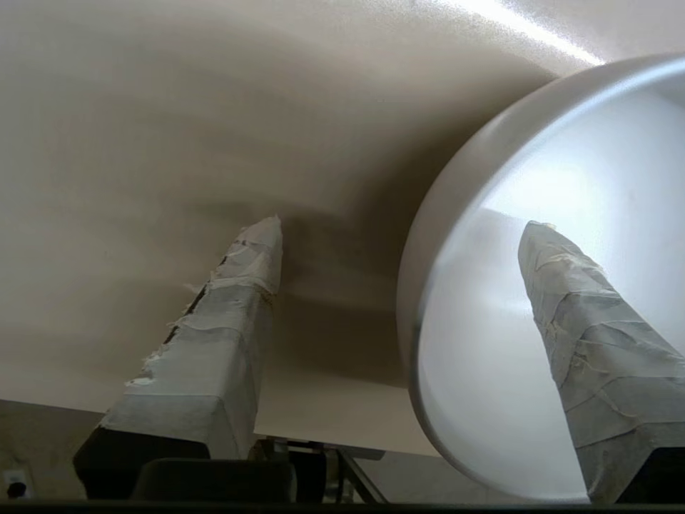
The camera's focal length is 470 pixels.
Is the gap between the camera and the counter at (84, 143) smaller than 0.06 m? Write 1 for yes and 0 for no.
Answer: 0
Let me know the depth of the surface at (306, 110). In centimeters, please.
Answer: about 14.4 cm
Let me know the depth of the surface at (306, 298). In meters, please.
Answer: about 0.173 m
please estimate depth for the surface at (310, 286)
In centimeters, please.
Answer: about 17.1 cm
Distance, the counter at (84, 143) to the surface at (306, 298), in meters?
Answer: about 0.086 m
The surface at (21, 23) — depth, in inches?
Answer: about 4.9 in
